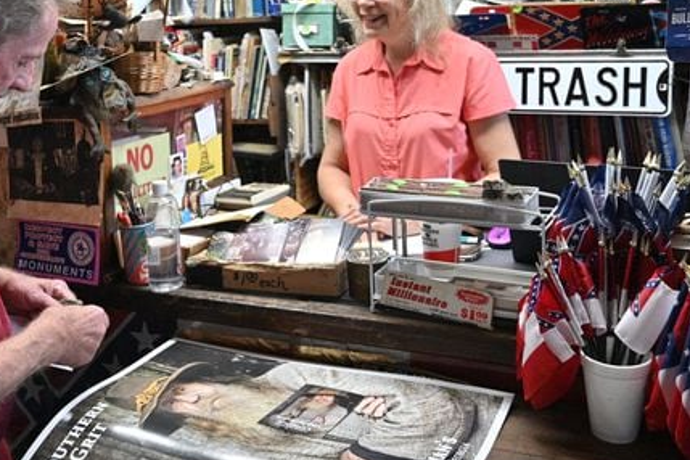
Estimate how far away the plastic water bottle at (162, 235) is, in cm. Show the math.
Endpoints: (160, 180), (166, 291)
Real size ≈ 21.3 cm
Size in the image = √((166 - 160)² + (291 - 180)²) = 111 px
Focal length ≈ 840 px
Depth = focal length · real size / size in the image = 840 · 21.3 / 111 = 161.2 cm
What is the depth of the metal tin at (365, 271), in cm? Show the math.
Endpoints: (378, 242), (351, 299)
Real size ≈ 11.2 cm
Size in the image = √((378 - 351)² + (299 - 242)²) = 63 px
Depth = focal length · real size / size in the image = 840 · 11.2 / 63 = 149.3 cm
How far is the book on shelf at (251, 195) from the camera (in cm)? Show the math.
Endpoints: (213, 202), (289, 189)
Real size ≈ 18.5 cm
Size in the image = √((289 - 213)² + (202 - 189)²) = 77 px
Depth = focal length · real size / size in the image = 840 · 18.5 / 77 = 201.8 cm
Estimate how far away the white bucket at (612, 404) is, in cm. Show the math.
Endpoints: (616, 364), (616, 444)
Real size ≈ 11.1 cm
Size in the image = 444 - 364 = 80 px
Depth = focal length · real size / size in the image = 840 · 11.1 / 80 = 116.5 cm
